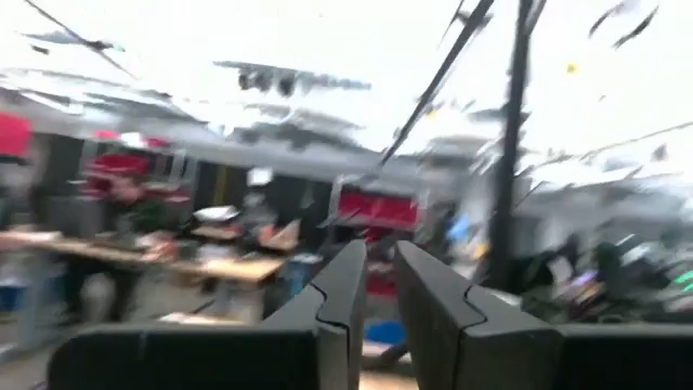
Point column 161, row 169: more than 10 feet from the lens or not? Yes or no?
yes
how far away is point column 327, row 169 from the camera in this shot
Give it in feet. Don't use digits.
fourteen feet
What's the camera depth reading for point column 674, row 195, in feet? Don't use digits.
twelve feet
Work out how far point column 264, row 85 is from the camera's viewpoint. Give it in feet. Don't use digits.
thirteen feet
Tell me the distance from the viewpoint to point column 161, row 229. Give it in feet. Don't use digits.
nine feet
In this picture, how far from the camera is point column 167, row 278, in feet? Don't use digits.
fourteen feet
